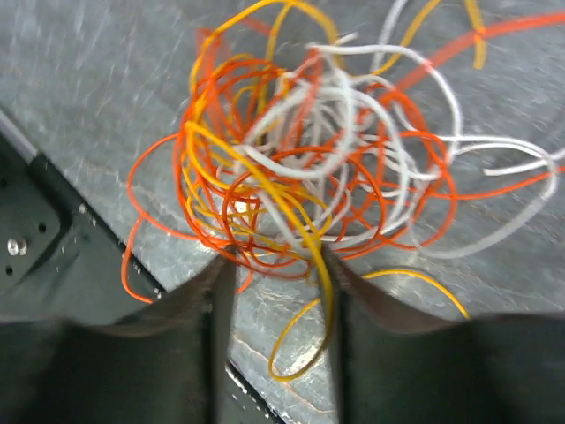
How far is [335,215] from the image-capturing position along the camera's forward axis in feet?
0.577

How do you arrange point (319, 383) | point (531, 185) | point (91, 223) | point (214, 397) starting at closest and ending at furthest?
point (214, 397) < point (531, 185) < point (319, 383) < point (91, 223)

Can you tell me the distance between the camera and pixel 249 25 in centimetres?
18.4

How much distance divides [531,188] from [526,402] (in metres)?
0.163

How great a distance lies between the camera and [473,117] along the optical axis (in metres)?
0.163

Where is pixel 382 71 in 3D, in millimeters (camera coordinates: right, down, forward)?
(50, -69, 170)

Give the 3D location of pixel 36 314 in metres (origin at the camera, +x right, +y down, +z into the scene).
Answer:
(-0.161, 0.068, 0.226)

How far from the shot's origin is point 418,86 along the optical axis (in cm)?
16.7

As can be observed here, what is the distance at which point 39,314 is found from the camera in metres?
0.225

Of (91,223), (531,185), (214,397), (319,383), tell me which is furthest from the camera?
(91,223)

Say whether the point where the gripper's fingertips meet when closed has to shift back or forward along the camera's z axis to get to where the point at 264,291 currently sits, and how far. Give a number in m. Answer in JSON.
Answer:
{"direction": "forward", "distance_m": 0.044}

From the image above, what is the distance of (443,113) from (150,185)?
0.164 m

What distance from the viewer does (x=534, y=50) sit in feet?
0.509

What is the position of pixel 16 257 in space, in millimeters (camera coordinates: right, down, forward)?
(-171, 29, 221)

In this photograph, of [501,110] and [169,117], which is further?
[169,117]

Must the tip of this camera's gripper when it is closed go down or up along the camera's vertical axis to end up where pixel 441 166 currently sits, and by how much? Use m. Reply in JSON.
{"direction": "up", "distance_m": 0.040}

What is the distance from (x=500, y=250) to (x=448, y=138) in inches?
2.34

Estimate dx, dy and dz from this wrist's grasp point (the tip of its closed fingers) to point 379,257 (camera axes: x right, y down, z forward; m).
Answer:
(0.053, 0.005, 0.028)

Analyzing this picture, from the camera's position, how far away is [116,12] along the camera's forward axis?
0.202 m

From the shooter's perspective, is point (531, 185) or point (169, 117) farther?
point (169, 117)

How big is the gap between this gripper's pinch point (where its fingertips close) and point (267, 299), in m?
0.053

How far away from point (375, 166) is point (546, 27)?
95 millimetres

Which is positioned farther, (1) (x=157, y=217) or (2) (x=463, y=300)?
(1) (x=157, y=217)

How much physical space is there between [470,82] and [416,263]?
0.297ft

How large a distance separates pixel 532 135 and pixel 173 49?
19.0 cm

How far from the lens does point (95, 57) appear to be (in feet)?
0.680

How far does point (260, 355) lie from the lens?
19.6cm
